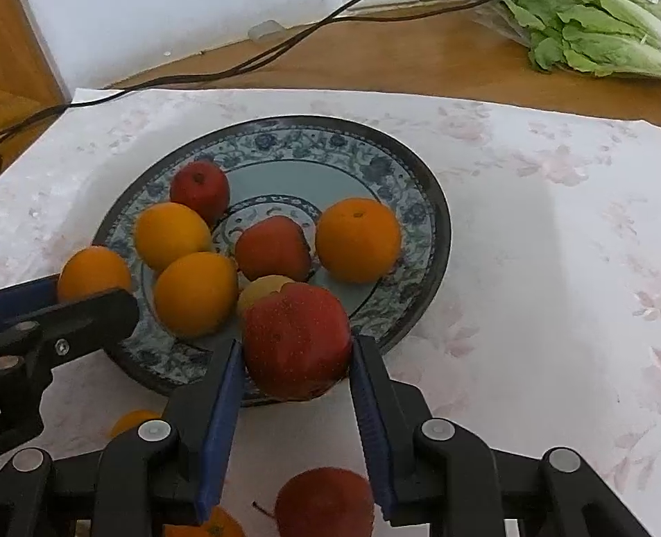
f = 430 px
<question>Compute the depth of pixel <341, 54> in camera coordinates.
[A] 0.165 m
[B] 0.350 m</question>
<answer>B</answer>
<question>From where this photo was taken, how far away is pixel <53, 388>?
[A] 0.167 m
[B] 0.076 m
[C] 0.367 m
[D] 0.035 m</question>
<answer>A</answer>
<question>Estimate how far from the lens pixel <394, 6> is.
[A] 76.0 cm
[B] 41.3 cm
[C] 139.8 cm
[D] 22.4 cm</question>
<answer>B</answer>
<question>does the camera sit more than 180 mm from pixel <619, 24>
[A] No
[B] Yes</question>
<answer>B</answer>
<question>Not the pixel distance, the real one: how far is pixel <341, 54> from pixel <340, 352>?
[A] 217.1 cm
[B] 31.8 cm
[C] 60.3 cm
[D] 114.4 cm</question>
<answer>B</answer>
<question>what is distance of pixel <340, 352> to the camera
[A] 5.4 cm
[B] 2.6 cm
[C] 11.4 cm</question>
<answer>C</answer>
